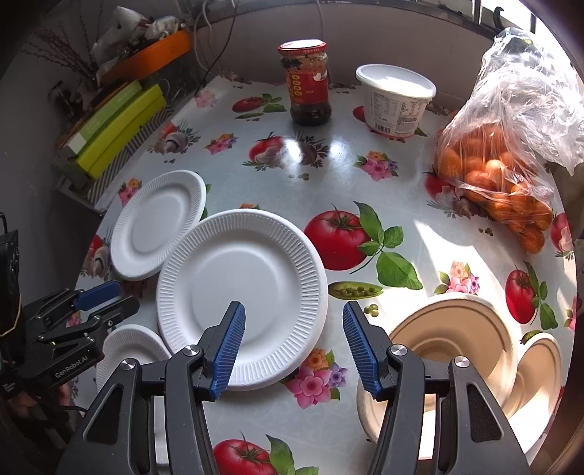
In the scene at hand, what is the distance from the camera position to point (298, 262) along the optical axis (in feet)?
0.686

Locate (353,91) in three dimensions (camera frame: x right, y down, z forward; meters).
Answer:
(0.124, -0.316, 0.358)

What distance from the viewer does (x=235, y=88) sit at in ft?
1.357

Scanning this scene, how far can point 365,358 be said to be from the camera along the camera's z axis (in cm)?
7.9

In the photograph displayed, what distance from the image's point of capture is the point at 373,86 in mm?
218

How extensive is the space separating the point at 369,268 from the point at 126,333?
28.3 cm

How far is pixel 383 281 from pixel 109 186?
21.80 inches

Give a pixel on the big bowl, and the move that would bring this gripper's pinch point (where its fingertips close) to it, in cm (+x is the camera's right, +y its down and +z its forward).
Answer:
(456, 335), offset (13.8, 3.7, 1.3)

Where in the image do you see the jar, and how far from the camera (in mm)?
(308, 84), 247 mm

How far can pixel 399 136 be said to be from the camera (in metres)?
0.278

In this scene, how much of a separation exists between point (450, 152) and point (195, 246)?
313mm

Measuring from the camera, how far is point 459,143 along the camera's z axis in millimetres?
191

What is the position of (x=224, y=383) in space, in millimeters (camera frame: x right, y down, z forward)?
(-24, 48, 67)

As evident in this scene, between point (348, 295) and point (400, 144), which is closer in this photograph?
point (348, 295)

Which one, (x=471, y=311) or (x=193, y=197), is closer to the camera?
(x=471, y=311)

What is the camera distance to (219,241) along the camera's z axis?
0.230 m

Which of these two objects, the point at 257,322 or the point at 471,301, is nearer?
the point at 471,301

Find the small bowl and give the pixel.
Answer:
(540,372)

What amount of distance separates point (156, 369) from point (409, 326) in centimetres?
15.8

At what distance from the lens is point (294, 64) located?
0.220m
